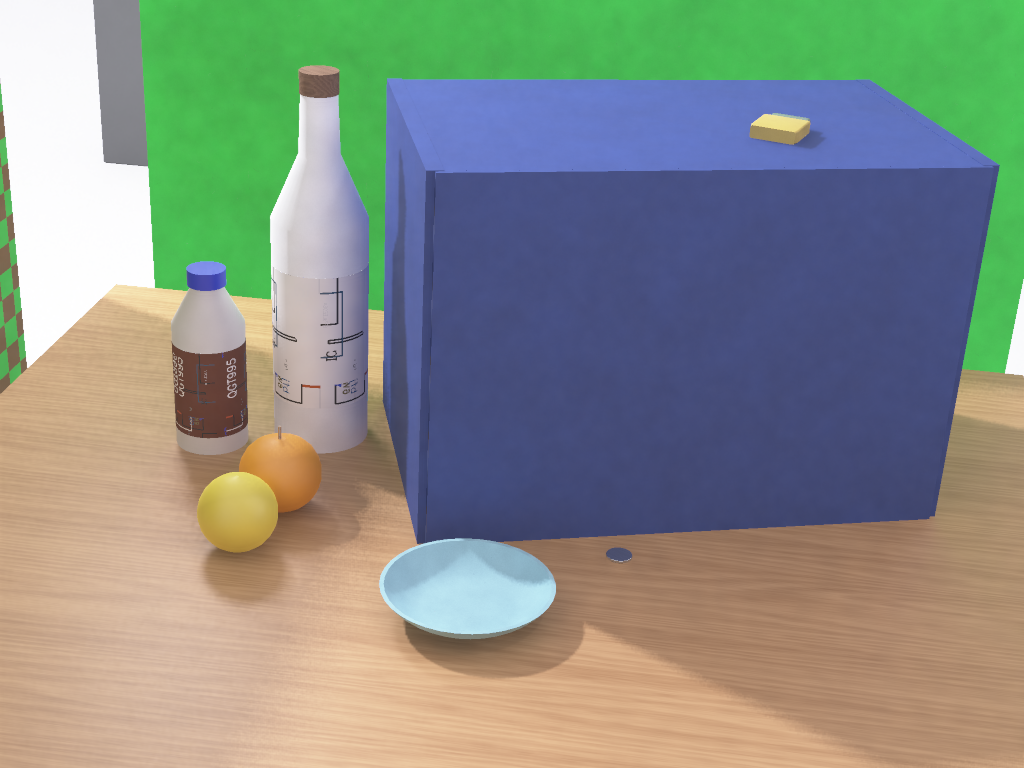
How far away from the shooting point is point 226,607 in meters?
1.05

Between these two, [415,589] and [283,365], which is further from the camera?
[283,365]

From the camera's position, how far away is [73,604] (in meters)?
1.04

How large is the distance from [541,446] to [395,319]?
184 millimetres

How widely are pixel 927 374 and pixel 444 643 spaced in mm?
410

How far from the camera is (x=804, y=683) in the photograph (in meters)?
1.00

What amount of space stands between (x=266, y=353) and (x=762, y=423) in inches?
19.68

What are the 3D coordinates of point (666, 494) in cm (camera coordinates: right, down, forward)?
(11.4, 8.1, 114.8)

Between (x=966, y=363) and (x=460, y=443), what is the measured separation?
2.344 feet

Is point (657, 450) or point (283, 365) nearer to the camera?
point (657, 450)

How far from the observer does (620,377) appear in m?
1.10

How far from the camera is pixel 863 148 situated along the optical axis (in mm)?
1109

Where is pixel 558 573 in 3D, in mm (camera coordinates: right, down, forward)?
(33, 134, 1104)

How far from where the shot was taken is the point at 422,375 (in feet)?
3.53

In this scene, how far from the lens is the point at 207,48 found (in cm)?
158.2

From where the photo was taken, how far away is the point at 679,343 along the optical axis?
1.10 m

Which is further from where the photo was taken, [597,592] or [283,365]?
[283,365]
